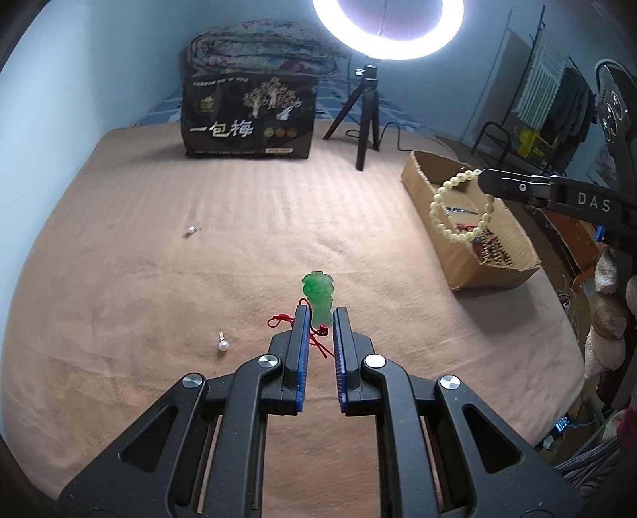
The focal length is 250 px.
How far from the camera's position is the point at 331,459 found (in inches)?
5.84

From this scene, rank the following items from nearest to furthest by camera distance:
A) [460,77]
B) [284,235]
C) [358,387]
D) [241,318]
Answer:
[358,387] → [241,318] → [284,235] → [460,77]

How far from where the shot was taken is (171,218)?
0.281m

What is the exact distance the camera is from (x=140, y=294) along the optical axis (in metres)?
0.207

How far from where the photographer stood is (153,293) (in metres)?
0.212

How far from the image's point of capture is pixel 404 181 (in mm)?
415

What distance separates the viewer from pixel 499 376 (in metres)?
0.209

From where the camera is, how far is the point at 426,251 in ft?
1.043

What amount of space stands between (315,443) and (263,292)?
153mm

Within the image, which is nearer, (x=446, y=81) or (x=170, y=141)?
(x=170, y=141)

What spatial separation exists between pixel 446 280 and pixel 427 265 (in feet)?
0.108

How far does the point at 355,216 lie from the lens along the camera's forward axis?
0.339 m

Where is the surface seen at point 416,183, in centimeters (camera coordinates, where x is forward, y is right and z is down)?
(35.8, 15.4, -10.9)

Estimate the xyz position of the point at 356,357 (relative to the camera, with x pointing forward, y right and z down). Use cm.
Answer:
(8.3, 1.4, 3.8)

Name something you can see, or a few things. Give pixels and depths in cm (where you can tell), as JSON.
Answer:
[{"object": "red cord", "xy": [313, 340]}, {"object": "green jade pendant", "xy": [318, 297], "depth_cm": 12.4}, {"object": "ring-light tripod", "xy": [365, 118]}, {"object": "bracelet", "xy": [462, 207]}, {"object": "black bag", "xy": [246, 118], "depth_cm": 36.0}, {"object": "tan blanket", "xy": [199, 279], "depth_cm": 23.5}]

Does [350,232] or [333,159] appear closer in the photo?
[350,232]

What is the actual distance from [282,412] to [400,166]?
19.94 inches

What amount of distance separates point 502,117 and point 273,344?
106.62 inches
